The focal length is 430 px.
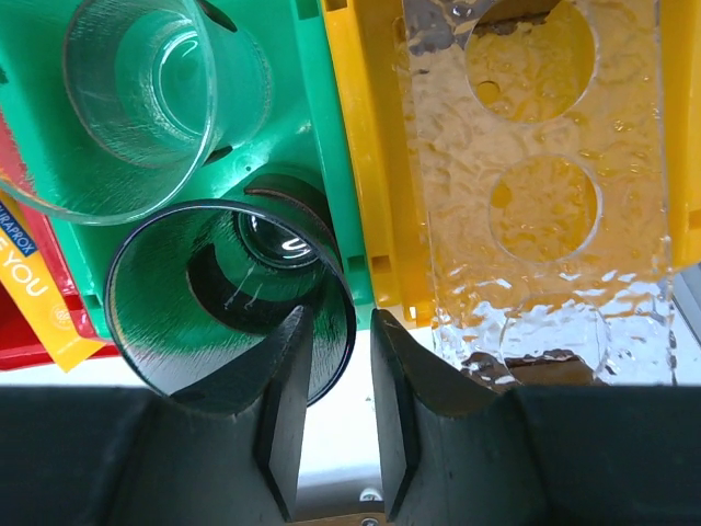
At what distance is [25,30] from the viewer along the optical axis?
14.8cm

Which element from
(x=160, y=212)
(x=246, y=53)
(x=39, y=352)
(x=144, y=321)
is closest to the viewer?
(x=160, y=212)

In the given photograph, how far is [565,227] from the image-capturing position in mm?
140

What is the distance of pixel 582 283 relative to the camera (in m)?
0.14

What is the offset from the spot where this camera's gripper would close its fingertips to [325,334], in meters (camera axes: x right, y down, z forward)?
(-0.005, 0.008, 0.007)

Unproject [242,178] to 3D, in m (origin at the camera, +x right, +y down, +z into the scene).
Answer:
(-0.057, -0.045, 0.232)

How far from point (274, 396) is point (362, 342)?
19.7cm

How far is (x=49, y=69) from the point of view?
15.6cm

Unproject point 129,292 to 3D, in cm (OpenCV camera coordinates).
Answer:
(-7.4, 1.0, 14.6)

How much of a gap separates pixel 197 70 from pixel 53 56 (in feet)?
0.22

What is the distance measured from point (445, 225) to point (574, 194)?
0.04 metres

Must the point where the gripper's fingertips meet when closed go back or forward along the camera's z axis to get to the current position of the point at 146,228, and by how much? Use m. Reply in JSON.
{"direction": "back", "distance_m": 0.018}

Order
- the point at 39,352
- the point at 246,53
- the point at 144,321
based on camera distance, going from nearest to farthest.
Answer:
the point at 144,321 < the point at 246,53 < the point at 39,352

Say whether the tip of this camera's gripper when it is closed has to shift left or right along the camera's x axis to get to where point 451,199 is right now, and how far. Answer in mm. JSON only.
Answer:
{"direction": "right", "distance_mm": 37}

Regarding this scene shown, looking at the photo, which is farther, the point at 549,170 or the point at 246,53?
the point at 246,53

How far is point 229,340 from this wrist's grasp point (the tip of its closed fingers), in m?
0.06

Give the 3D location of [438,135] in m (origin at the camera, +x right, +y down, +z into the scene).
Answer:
(0.029, -0.041, 0.139)

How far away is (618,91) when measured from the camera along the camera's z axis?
132 millimetres

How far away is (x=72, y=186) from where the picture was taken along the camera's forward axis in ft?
0.54

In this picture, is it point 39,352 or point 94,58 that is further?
point 39,352

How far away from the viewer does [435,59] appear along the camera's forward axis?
0.448 feet

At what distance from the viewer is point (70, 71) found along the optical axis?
15.4cm

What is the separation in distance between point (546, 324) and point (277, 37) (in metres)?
0.17

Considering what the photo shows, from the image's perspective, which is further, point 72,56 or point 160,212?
point 72,56

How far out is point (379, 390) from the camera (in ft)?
0.36

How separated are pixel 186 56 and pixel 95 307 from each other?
124 millimetres

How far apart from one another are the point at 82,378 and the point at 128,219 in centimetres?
22.4
